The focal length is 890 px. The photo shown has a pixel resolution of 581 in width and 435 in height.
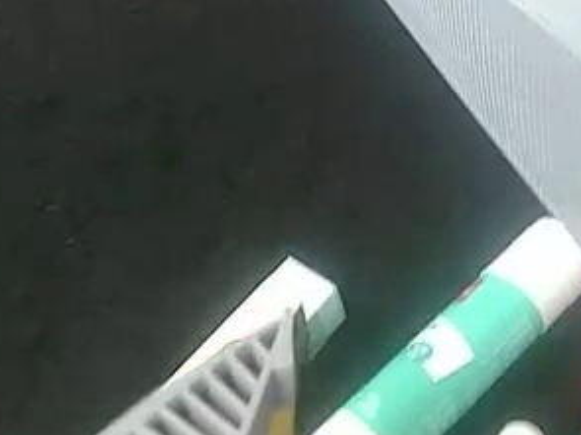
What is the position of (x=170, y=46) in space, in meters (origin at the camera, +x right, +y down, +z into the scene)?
(-0.041, -0.058, 0.310)

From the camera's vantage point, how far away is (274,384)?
0.394 ft

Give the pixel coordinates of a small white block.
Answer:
(276, 310)

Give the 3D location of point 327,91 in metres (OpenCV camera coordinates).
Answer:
(0.012, -0.040, 0.283)

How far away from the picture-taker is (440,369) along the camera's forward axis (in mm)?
200

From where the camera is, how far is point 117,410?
0.228 meters

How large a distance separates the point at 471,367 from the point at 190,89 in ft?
0.464

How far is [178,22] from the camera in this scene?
0.317 metres

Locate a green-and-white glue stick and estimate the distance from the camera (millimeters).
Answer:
[451, 365], 200 millimeters

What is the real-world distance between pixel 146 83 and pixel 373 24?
0.254ft

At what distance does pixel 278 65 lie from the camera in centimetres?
29.4

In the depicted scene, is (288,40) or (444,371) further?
(288,40)

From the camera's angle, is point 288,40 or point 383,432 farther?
point 288,40

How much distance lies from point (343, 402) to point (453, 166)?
78mm

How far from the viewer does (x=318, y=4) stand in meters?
0.310

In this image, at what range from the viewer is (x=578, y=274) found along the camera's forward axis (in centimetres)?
21.2

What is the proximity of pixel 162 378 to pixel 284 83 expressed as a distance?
0.347 feet

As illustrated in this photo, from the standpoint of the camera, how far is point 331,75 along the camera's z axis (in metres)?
0.287
